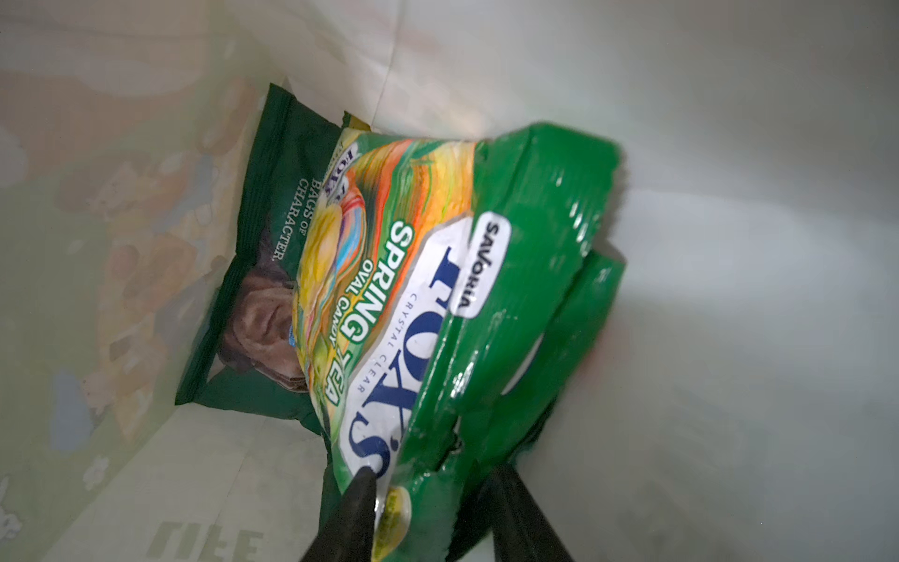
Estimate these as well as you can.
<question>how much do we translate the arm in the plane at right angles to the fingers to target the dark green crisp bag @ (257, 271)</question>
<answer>left 110 mm, up 14 mm</answer>
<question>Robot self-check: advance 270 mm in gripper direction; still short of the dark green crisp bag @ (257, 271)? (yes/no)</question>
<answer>no</answer>
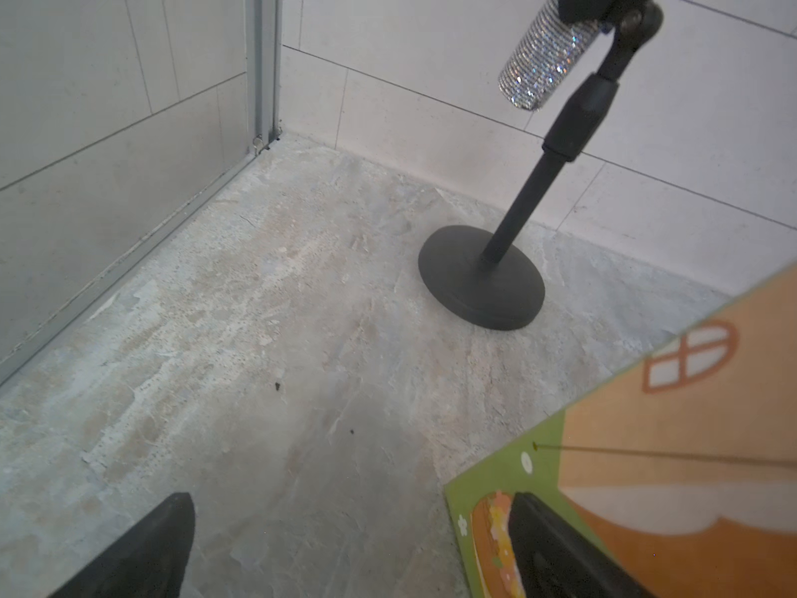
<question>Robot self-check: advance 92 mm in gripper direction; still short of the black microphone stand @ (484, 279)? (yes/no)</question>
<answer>yes</answer>
